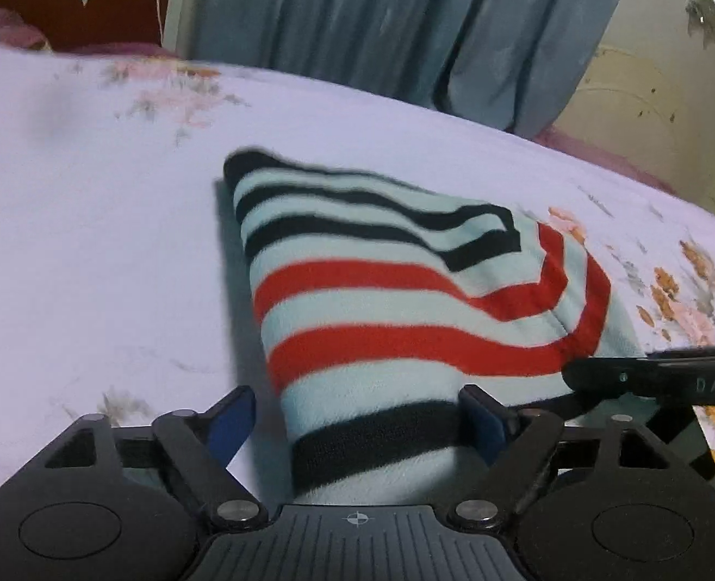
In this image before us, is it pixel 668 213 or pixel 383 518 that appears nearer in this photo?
pixel 383 518

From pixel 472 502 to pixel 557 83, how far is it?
5.589 ft

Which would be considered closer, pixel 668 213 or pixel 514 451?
pixel 514 451

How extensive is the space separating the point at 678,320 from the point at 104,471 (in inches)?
20.60

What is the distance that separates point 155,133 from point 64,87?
0.519 feet

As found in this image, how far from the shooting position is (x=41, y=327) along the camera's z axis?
14.2 centimetres

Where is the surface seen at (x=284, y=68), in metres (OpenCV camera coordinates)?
(-0.248, -0.755, 1.210)

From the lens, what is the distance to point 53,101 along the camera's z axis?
0.272 metres

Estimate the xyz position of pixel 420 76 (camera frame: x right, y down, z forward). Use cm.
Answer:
(22.2, -75.7, 128.0)

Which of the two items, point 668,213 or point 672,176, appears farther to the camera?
point 672,176

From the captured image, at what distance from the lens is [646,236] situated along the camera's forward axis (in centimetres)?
50.0

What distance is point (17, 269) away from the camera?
155 millimetres

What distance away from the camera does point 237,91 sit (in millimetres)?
381

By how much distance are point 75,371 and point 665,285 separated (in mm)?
589

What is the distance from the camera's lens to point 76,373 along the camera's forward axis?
13.8 cm

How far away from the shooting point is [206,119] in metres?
0.320

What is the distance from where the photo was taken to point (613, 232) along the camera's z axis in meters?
0.454

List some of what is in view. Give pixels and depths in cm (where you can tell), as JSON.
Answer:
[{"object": "small knit garment", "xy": [412, 289]}, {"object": "floral bedsheet", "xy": [59, 246], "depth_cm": 17.6}, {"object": "grey curtain", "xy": [412, 1], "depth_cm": 111.8}]
